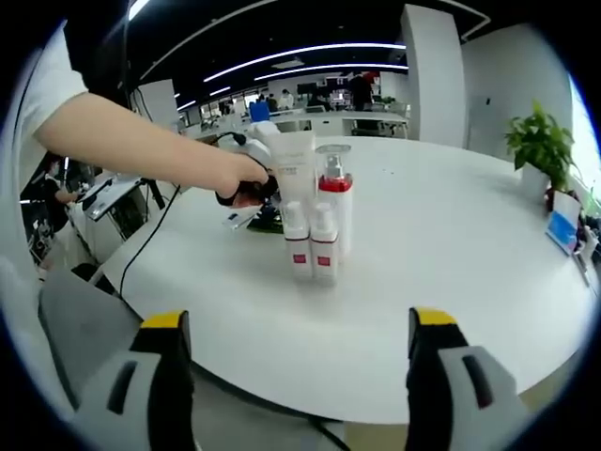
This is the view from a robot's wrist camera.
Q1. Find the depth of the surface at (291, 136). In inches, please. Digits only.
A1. 8.3

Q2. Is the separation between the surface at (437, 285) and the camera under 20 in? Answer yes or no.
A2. Yes

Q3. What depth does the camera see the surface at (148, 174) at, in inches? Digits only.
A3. 7.1

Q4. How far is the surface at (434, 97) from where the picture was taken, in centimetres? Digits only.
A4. 163.9

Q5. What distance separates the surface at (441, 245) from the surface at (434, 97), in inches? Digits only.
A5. 101.5

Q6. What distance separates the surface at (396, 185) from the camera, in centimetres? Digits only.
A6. 46.7

